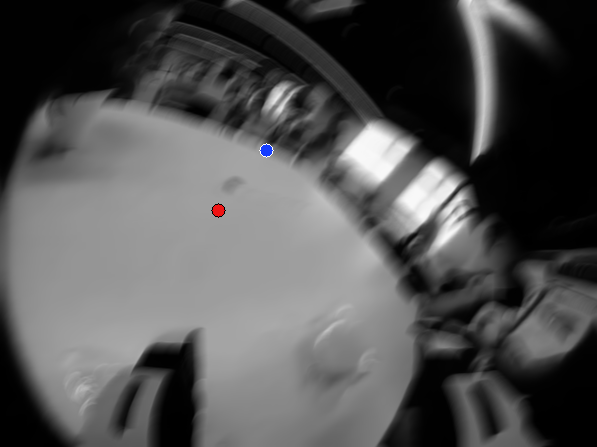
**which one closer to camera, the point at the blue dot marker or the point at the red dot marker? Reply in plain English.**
Of the point at the blue dot marker and the point at the red dot marker, the one in front from the camera's view is the point at the red dot marker.

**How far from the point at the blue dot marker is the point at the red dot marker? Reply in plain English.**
The actual distance between the point at the red dot marker and the point at the blue dot marker is close to 757 millimeters.

